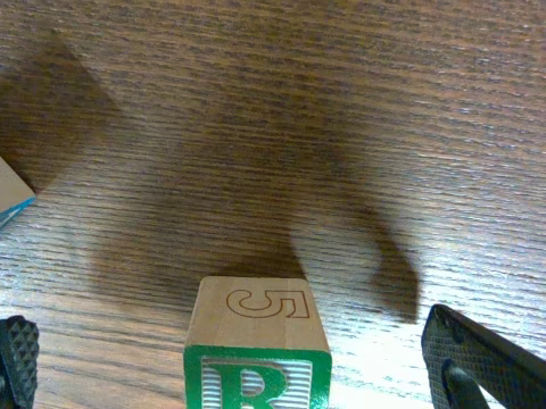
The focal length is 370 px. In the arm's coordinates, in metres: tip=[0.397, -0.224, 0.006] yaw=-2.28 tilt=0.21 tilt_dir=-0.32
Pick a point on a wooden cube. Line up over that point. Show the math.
Wooden cube: pixel (257, 358)
Where the gripper would land: (215, 335)
Offset right in the picture ~ 0.011 m
Offset up in the picture ~ 0.008 m (measured in the arm's xy plane; from this camera angle, the point appears below the landing spot)
Picture right, in the arm's axes = (cos(yaw), sin(yaw)) = (cos(-2.28), sin(-2.28)) = (-0.651, -0.759)
Picture up, in the arm's axes = (-sin(yaw), cos(yaw)) = (0.759, -0.651)
Move = offset right * picture right + offset up * picture up = 0.011 * (-0.651, -0.759) + 0.008 * (0.759, -0.651) = (-0.001, -0.014) m
New position = tip + move = (0.397, -0.224) + (-0.001, -0.014) = (0.396, -0.238) m
Distance to move = sqrt((-0.001)**2 + (-0.014)**2) = 0.014 m
Lined up before moving (within 0.02 m)? 0.014 < 0.02, so yes
